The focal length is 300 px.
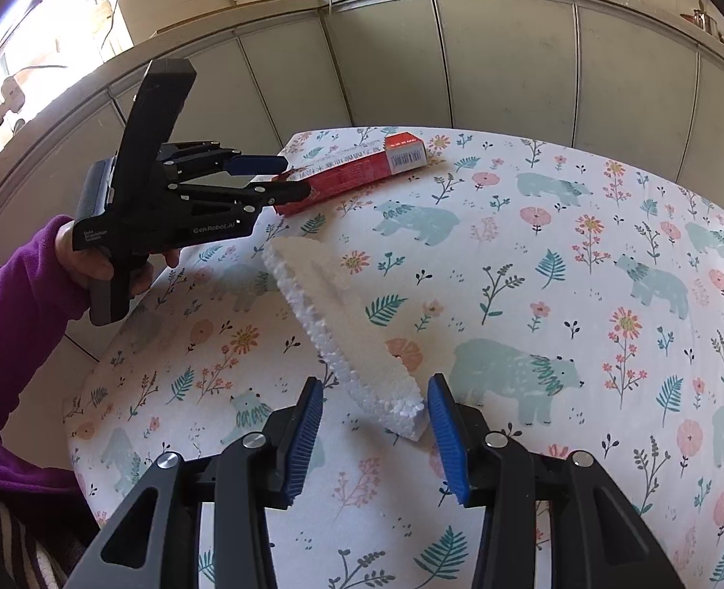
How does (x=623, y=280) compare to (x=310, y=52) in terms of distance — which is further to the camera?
(x=310, y=52)

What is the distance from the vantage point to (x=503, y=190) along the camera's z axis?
206 mm

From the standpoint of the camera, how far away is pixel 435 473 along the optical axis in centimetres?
10.8

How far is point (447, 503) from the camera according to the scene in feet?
0.321

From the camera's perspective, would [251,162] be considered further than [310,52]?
No

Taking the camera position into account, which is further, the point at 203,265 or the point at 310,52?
the point at 310,52

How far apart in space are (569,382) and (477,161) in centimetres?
20.2

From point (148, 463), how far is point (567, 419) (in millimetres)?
236

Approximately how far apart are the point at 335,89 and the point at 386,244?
0.965 m

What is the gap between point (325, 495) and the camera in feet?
0.362

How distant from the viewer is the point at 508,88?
65.2 centimetres

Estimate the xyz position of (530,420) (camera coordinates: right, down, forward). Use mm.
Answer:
(74, 55, 110)

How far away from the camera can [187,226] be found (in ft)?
0.488

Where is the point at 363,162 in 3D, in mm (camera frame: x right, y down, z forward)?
(0, -106, 227)

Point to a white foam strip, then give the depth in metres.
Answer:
(344, 325), 0.124 metres

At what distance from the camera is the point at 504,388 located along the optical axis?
0.405ft

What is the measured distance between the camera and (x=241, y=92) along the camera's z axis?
0.588 meters

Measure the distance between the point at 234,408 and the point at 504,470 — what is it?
0.140 metres
